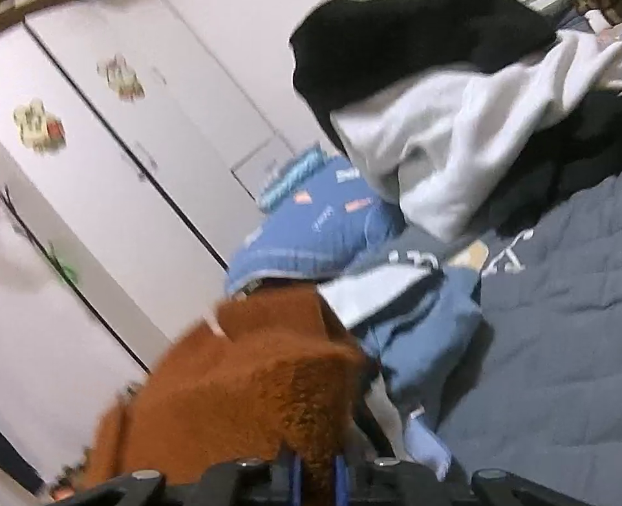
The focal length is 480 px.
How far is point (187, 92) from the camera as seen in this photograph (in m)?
2.19

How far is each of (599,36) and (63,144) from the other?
6.121 feet

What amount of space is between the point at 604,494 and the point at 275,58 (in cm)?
229.5

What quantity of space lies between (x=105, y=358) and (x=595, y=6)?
7.619 ft

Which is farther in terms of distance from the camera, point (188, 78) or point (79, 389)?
point (188, 78)

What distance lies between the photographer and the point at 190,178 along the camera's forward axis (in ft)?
6.75

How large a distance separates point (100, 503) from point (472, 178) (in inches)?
20.60

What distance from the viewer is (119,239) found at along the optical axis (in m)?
1.80

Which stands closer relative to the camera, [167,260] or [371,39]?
[371,39]

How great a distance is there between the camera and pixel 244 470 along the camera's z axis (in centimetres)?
8.8

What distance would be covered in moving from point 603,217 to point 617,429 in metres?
0.26

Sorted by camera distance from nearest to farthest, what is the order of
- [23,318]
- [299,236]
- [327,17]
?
[327,17]
[299,236]
[23,318]

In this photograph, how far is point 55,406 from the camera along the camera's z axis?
1.86 meters

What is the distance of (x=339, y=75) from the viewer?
0.63 metres

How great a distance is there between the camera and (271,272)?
0.91 m

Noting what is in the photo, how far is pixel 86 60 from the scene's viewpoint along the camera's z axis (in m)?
1.85

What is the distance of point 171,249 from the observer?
6.313ft

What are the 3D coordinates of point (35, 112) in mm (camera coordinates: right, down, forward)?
(-1100, -605, 1670)

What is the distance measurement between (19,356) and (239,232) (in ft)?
3.79

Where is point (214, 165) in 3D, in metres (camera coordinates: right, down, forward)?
(-0.438, -0.410, 2.170)

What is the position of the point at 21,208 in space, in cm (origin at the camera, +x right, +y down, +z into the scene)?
(-123.1, -23.5, 179.7)

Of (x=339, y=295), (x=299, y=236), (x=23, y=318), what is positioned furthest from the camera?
(x=23, y=318)

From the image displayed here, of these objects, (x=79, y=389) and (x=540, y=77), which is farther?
(x=79, y=389)
